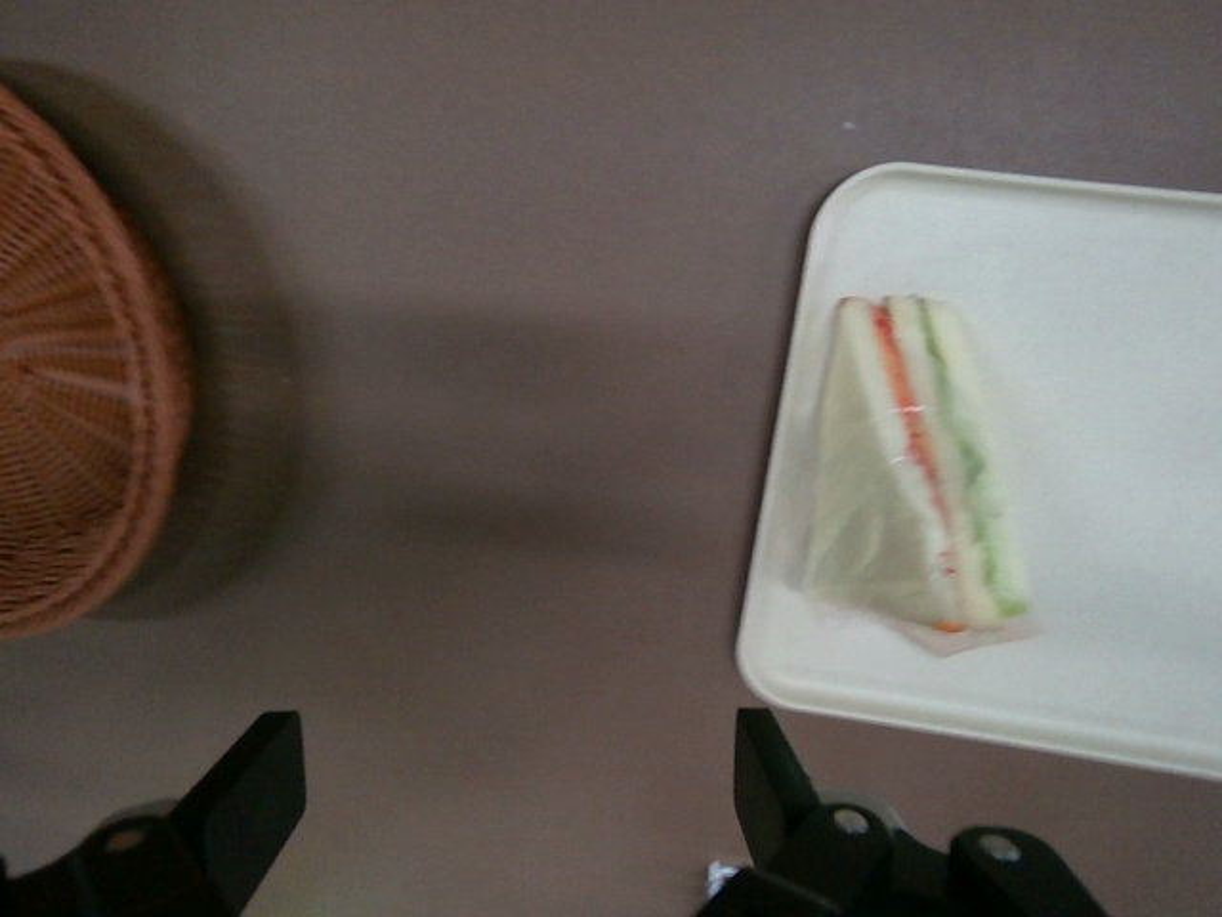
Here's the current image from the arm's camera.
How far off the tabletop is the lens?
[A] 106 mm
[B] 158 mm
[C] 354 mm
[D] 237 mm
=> C
